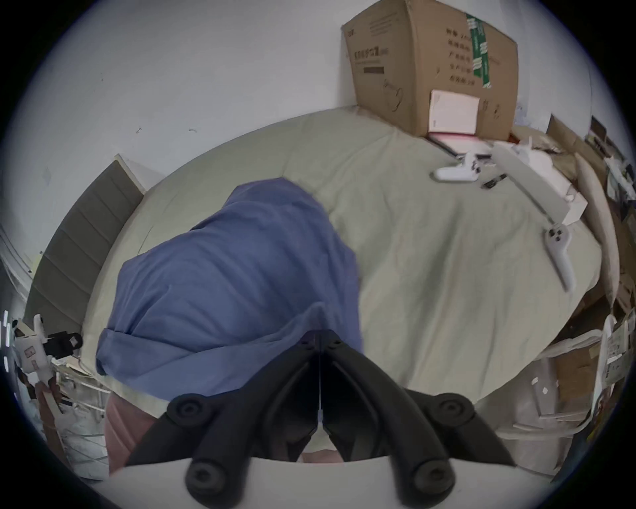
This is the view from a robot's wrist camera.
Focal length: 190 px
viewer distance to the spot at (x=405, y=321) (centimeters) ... 18.4
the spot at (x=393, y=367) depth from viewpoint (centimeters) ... 16.0
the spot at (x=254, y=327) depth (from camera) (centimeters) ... 17.8
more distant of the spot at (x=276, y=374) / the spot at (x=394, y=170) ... spot at (x=394, y=170)
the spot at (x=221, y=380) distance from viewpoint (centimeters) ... 15.3
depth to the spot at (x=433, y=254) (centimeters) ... 22.3
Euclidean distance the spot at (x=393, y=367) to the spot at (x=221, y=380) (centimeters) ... 18.0
